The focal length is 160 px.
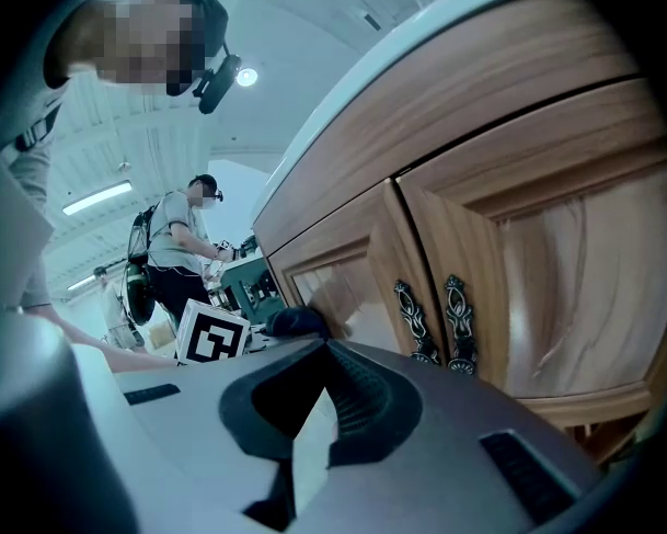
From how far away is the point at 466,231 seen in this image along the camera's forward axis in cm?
9.0

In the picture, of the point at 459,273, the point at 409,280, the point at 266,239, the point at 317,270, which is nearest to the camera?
the point at 459,273

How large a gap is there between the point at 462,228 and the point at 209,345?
0.25 metres

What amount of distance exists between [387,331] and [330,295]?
3.58 inches

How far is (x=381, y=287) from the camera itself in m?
0.16

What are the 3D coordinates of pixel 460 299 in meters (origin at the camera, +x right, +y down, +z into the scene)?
(0.093, 0.025, 0.103)

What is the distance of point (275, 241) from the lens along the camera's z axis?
26.7 cm

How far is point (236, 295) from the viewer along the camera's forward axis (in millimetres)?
848

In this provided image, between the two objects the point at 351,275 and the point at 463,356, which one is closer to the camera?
the point at 463,356

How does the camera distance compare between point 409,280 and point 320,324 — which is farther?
point 320,324

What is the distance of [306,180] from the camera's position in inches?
6.58

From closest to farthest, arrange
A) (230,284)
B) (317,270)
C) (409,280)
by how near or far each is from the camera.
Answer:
(409,280) → (317,270) → (230,284)

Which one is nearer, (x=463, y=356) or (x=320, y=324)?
(x=463, y=356)

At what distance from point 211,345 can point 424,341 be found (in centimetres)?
21.4

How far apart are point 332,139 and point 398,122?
0.06 meters

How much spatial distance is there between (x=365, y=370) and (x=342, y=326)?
0.554 feet

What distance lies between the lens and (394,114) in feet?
0.28

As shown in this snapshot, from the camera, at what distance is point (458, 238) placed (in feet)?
0.31

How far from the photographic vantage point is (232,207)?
9.484 ft

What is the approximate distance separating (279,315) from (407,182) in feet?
0.77

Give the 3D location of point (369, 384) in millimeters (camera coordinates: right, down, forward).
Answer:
(18, 58, 71)

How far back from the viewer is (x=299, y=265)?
9.79 inches

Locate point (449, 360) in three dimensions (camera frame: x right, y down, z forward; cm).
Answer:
(10.9, 8.8, 12.7)
